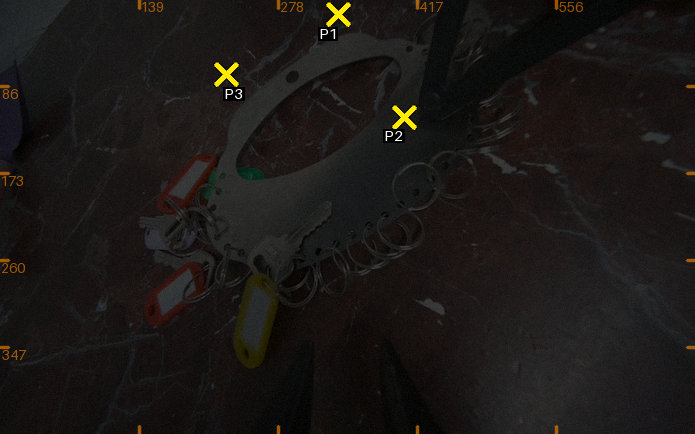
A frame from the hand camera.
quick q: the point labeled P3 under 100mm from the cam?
No.

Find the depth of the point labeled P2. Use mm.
136mm.

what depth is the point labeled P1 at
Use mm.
174mm.

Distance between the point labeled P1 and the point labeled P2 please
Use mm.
100mm.

